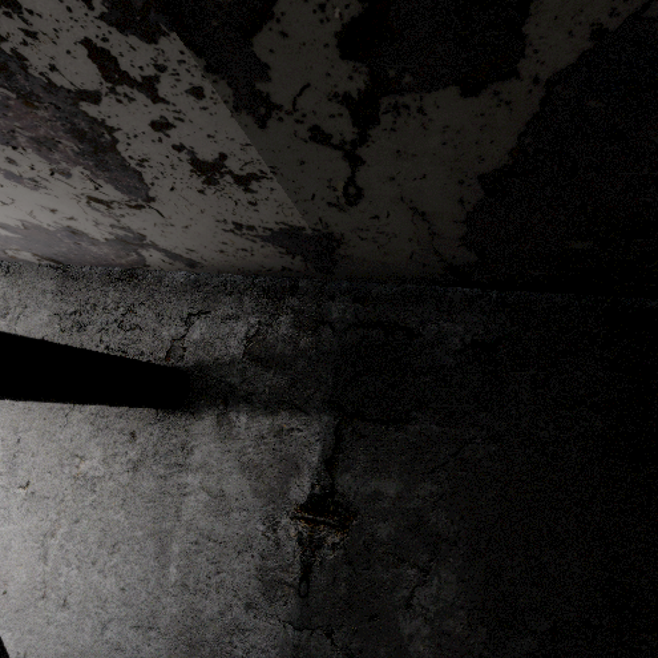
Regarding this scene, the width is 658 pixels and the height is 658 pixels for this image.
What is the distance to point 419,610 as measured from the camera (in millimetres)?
4718

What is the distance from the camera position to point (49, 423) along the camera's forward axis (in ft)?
21.4

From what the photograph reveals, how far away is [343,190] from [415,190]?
0.57 m

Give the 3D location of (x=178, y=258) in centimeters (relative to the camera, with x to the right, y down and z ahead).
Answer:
(-205, -97, 588)

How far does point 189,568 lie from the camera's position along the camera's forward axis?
5499mm

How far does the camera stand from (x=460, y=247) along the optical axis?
4161 millimetres

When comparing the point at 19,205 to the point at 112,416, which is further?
the point at 112,416

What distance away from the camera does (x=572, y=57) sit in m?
1.92

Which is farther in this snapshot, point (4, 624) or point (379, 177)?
point (4, 624)

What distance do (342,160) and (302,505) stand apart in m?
4.11

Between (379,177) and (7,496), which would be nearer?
(379,177)

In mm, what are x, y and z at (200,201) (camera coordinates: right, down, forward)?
(-1200, -1199, 4007)

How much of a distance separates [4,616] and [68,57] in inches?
284

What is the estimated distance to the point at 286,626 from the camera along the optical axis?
199 inches

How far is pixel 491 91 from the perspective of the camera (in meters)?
2.18

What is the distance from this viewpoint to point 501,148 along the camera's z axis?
2608 mm

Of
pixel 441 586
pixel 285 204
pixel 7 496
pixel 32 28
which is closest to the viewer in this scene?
pixel 32 28

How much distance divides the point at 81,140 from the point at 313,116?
1901 mm

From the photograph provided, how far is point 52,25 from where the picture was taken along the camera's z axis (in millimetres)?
2220

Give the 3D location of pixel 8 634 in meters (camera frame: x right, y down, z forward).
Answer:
(-4.34, 4.15, 5.96)

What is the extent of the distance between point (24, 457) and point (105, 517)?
1.72 metres

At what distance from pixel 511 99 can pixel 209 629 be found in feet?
20.5

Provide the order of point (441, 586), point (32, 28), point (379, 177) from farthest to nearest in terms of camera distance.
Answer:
point (441, 586), point (379, 177), point (32, 28)
